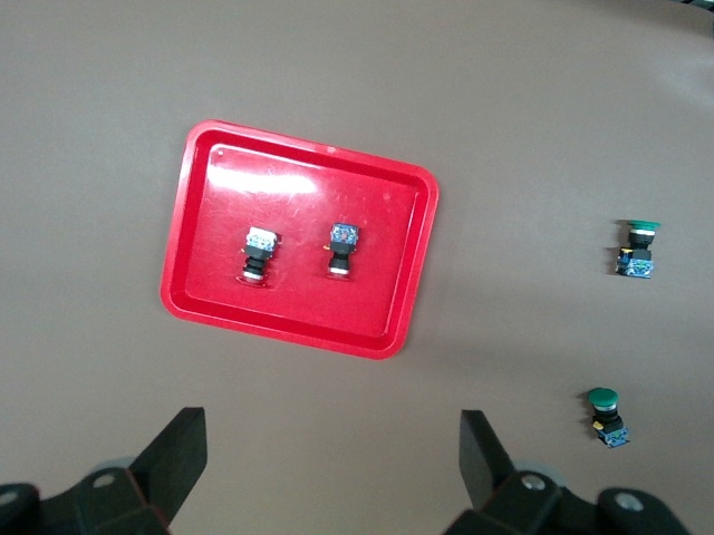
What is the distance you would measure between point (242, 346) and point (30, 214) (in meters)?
0.336

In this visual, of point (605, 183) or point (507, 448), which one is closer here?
point (605, 183)

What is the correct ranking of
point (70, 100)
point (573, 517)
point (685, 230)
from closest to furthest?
point (573, 517)
point (70, 100)
point (685, 230)

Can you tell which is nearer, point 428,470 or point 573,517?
point 573,517

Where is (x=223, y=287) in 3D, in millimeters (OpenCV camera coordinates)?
(-191, 20, 602)

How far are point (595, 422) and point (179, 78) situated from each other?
75.8 cm

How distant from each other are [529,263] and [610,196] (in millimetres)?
148

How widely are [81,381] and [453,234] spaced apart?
56.6 centimetres

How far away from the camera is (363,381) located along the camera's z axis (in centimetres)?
62.5

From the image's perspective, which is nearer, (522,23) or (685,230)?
(522,23)

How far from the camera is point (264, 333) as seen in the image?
1.919 ft

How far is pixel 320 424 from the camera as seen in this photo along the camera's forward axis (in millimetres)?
630

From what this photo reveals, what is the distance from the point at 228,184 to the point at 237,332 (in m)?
0.206

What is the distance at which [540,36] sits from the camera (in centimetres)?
57.9

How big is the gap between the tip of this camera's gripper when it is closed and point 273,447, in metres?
0.519

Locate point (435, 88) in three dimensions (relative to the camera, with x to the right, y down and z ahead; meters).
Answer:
(0.101, -0.248, 0.582)

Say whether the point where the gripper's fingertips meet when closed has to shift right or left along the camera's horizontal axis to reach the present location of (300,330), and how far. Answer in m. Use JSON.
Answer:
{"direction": "left", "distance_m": 0.072}

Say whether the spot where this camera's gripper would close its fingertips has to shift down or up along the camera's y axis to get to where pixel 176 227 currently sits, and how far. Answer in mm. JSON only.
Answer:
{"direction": "up", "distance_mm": 120}

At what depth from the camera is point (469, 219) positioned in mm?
603

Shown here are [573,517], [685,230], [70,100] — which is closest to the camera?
[573,517]

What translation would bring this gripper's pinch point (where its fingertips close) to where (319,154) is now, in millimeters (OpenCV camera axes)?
(-43, -215, 394)

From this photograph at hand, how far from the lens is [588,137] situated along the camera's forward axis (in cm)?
59.6

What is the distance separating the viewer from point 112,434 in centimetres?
62.0

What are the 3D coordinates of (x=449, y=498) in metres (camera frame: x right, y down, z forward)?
(0.134, 0.343, 0.650)

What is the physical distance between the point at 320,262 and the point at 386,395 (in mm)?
215

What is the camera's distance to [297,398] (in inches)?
24.57

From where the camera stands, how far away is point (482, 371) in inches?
24.77
